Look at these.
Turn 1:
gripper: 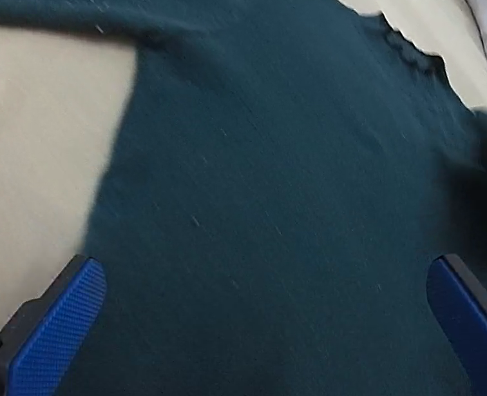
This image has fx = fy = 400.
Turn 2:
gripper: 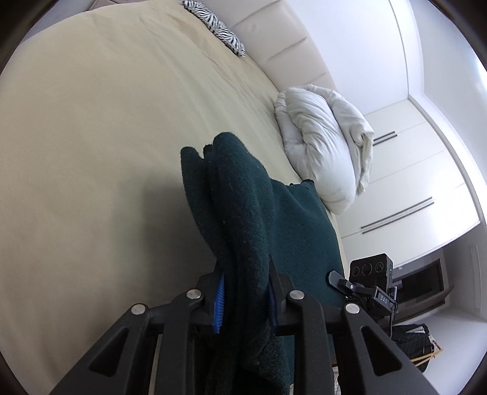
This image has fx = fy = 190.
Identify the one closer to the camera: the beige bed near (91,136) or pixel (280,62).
the beige bed near (91,136)
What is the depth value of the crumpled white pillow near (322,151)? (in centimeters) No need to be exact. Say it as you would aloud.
sixty-two centimetres
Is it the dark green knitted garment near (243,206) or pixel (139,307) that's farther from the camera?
the dark green knitted garment near (243,206)
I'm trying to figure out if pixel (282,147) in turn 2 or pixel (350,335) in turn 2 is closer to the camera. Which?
pixel (350,335) in turn 2
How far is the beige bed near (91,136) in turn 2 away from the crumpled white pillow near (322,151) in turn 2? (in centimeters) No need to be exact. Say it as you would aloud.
sixty-eight centimetres
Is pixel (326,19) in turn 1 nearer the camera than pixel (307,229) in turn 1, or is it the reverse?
pixel (307,229) in turn 1
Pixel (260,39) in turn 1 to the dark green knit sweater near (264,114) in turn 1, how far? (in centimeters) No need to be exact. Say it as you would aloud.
six centimetres
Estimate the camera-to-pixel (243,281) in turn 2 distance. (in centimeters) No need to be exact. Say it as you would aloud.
nine centimetres
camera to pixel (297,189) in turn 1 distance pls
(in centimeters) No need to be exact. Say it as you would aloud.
twenty-one centimetres
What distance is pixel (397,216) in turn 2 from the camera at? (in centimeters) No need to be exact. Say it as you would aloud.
one hundred fifty-one centimetres
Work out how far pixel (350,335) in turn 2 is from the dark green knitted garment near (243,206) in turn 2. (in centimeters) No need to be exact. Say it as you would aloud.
eight centimetres
